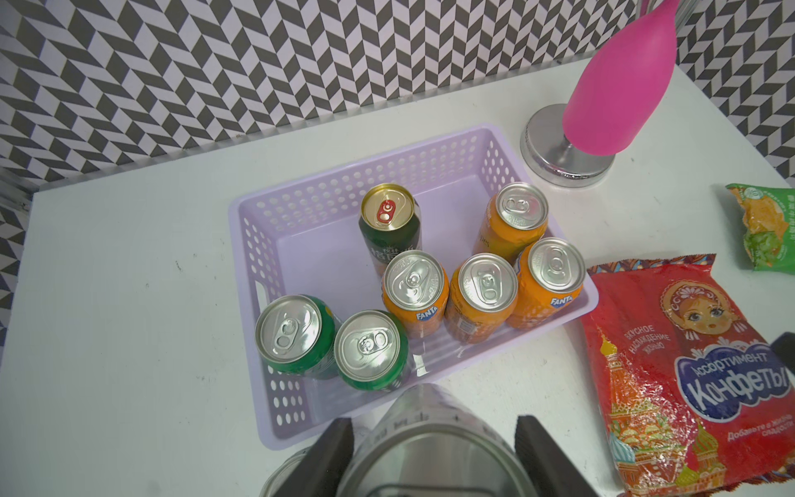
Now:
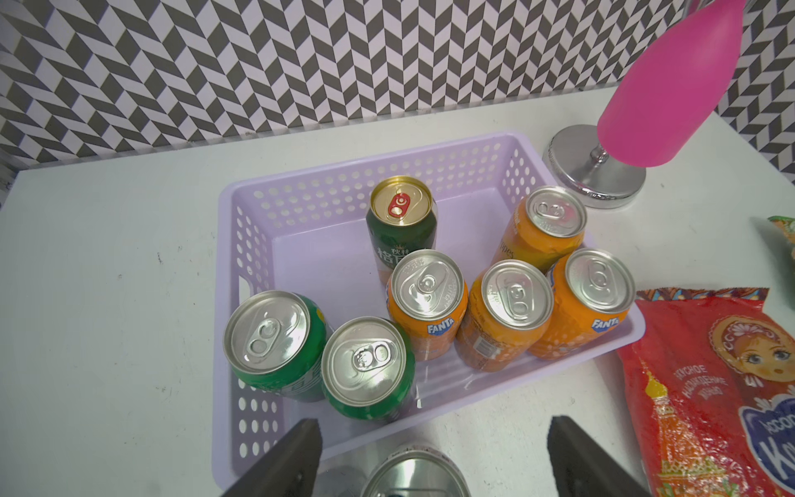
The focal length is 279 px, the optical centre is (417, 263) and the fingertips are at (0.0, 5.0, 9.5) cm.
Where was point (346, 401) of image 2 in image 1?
[355, 377]
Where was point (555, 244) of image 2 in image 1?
[521, 235]
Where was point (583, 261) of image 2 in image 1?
[544, 249]
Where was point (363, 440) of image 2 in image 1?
[372, 405]
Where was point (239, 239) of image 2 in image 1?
[250, 247]
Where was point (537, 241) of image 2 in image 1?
[506, 233]
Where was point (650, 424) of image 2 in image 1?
[604, 376]
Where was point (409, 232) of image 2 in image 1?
[397, 235]
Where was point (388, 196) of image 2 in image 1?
[376, 203]
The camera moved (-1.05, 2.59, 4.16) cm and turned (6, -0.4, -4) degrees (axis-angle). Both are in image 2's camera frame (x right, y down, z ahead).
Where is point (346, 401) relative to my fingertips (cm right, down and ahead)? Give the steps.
Match in image 1: (355, 377)
Lens distortion: small
With the camera's turn undone = (355, 377) rotated by (-6, 0.4, 4) degrees = (345, 408)
Parallax in y = 408 - 401 = 7 px, too small to triangulate
Estimated depth ≈ 16.9 cm
Right of the camera ≈ -4.4 cm
Down from the camera ≈ 7.8 cm
From the fingertips = (right, down, depth) - fingertips = (-4.4, 7.8, 16.9) - (0.0, 5.0, 9.5) = (-4.4, 2.8, 7.4) cm
Between the fingers? no
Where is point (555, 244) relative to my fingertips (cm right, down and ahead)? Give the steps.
Match in image 1: (521, 235)
Lens distortion: small
With the camera's turn undone = (521, 235) rotated by (-6, 0.4, 4) degrees = (524, 272)
Parallax in x = 524 - 555 = -31 px
Pixels from centre = 524 - 417 = 107 px
Depth = (focal length · move right - pixels from centre · move ahead) / parallax = (279 · (-1.05) - 107 · 4.16) / (-31) = (-292.95 - 445.12) / (-31) = -738.07 / (-31) = 23.8 cm
Right of the camera = (x - centre x) · depth / focal length = (555 - 417) · 23.8 / 279 = 11.8 cm
Down from the camera = (y - centre y) · depth / focal length = (244 - 263) · 23.8 / 279 = -1.6 cm
From the fingertips = (right, down, depth) - fingertips = (11.8, -1.6, 23.8) - (0.0, 5.0, 9.5) = (11.8, -6.6, 14.3) cm
Between the fingers? no
